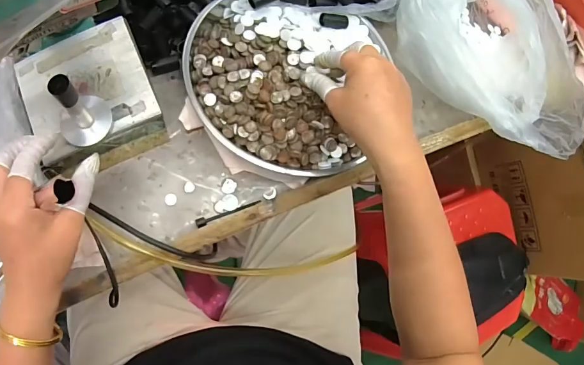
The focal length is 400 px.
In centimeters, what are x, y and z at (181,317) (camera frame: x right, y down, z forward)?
(-13.8, 16.9, 46.4)

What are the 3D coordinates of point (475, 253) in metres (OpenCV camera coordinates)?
(0.328, 0.107, 0.641)

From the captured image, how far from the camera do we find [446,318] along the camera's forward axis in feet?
1.040

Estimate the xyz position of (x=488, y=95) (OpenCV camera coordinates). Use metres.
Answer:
(0.231, -0.112, 0.420)

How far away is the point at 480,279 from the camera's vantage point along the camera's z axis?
61.8 cm

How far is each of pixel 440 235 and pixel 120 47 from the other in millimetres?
344

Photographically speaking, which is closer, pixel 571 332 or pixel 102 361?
pixel 102 361

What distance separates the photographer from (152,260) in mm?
349

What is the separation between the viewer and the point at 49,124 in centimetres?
31.9

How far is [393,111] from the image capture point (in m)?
0.318

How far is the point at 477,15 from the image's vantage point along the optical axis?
1.738ft

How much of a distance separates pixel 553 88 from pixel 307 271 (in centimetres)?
44.3

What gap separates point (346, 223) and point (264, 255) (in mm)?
124

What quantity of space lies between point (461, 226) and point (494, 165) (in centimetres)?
24.6

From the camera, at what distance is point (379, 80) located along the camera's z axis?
319 mm

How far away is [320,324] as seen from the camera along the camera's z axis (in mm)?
472

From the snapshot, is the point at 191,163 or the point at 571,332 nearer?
the point at 191,163

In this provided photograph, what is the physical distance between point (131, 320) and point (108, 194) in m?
0.174

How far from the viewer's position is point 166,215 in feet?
1.262

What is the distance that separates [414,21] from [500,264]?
17.84 inches
